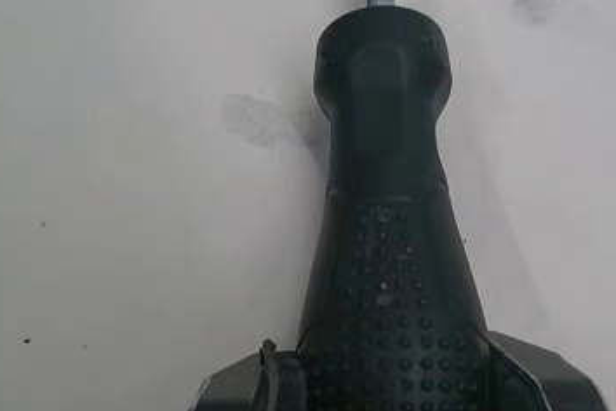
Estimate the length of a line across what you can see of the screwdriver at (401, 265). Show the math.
True size ≈ 2.0 cm
Edge pixels: (312, 271), (466, 261)
Size in the image = √((466 − 312)² + (271 − 261)²) = 154 px
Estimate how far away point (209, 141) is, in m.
0.115
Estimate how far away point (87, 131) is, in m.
0.118
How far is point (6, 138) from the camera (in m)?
0.118
